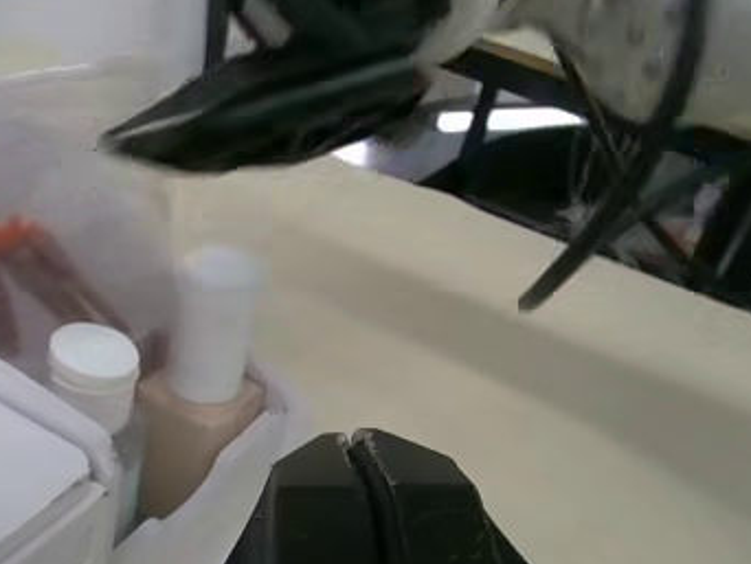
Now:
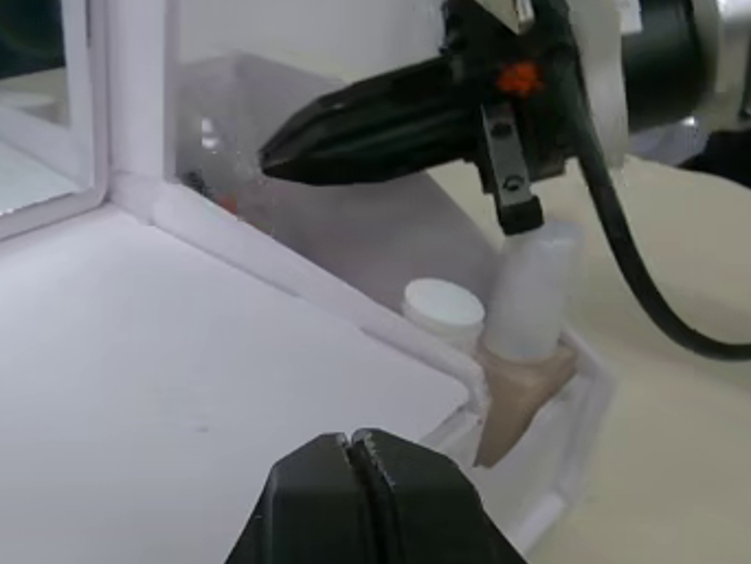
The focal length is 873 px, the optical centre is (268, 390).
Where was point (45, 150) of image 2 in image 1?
out of view
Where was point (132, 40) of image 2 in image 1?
out of view
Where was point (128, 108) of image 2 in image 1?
out of view
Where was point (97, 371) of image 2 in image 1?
out of view
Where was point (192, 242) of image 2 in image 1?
out of view
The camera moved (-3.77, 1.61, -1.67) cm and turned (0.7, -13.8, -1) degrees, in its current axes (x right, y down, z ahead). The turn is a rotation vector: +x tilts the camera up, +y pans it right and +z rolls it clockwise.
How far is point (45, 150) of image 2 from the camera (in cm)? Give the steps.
In image 1: out of view, so can't triangulate
Depth ≈ 25.7 cm
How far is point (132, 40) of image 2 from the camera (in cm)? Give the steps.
In image 1: out of view, so can't triangulate
Depth ≈ 22.6 cm
